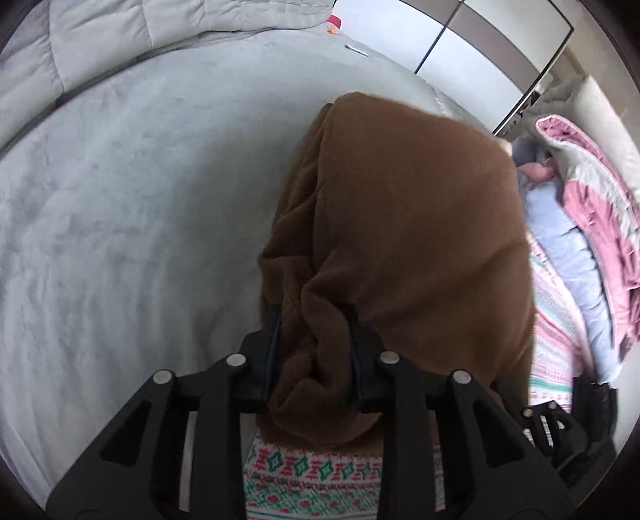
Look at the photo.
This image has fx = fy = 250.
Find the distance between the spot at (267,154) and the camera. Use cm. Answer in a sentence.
Along the camera's viewing axis, the spot at (267,154) is 23.5 centimeters out.
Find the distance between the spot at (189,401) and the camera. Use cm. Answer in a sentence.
Along the camera's viewing axis, the spot at (189,401) is 6.1 centimeters out.
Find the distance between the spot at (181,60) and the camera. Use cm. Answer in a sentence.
Along the camera's viewing axis, the spot at (181,60) is 25.3 centimeters out.
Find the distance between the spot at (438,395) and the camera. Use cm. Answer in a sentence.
Along the camera's viewing axis, the spot at (438,395) is 6.2 centimeters out.
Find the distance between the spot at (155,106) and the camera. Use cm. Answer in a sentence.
Along the camera's viewing axis, the spot at (155,106) is 20.5 centimeters out.
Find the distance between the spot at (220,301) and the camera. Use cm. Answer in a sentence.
Along the camera's viewing axis, the spot at (220,301) is 15.5 centimeters out.
